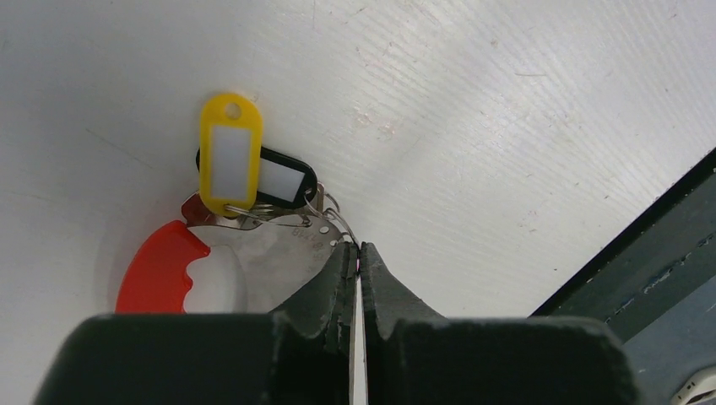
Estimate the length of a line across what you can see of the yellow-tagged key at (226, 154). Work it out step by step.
Real size ≈ 2.2 cm
Endpoints: (200, 154), (259, 155)
Apparent size = sqrt((259 - 200)^2 + (155 - 154)^2) = 59 px
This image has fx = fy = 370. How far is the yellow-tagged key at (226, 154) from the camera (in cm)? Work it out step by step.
Depth = focal length * real size / apparent size = 370 * 2.2 / 59 = 13.8 cm
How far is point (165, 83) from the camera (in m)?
0.12
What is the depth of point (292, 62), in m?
0.13
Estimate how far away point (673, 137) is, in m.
0.20
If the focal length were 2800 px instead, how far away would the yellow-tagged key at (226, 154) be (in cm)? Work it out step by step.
Depth = focal length * real size / apparent size = 2800 * 2.2 / 59 = 104.4 cm
